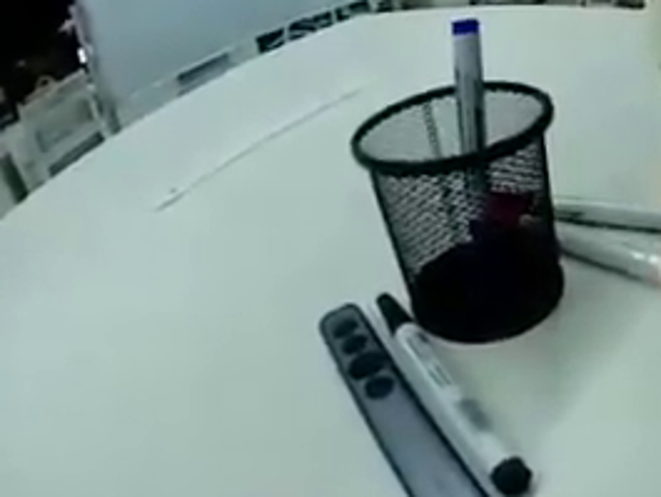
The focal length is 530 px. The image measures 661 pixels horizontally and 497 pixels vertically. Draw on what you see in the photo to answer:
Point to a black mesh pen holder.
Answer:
[457, 206]

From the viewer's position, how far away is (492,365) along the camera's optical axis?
0.225m

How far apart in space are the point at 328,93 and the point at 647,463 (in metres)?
0.621

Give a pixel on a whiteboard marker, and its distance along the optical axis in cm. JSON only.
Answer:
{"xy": [450, 395], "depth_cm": 20.4}

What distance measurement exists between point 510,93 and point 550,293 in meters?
0.098

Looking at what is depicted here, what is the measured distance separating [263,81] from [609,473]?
882 mm

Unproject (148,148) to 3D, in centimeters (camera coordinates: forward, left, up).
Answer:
(82.4, 31.1, 15.9)

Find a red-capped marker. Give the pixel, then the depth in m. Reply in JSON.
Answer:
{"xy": [619, 260], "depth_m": 0.238}

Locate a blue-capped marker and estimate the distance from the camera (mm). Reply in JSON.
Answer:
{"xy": [467, 66], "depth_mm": 234}

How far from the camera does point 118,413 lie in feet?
1.004

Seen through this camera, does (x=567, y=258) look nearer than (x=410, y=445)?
No

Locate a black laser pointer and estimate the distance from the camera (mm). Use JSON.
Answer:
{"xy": [407, 428], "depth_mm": 200}

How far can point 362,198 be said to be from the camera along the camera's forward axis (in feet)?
1.327

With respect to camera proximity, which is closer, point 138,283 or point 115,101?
point 138,283

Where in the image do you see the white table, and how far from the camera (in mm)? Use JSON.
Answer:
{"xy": [83, 415], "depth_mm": 319}

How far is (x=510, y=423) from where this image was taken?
0.645 ft

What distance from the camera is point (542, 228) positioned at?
215mm

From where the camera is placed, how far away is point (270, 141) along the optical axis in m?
0.610

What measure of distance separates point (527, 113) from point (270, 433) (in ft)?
0.633

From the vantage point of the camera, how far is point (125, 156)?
85.6 centimetres

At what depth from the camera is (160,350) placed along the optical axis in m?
0.341

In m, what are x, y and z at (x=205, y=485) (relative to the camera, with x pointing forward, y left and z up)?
(0.234, 0.068, -0.109)

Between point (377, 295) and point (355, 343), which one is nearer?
point (355, 343)
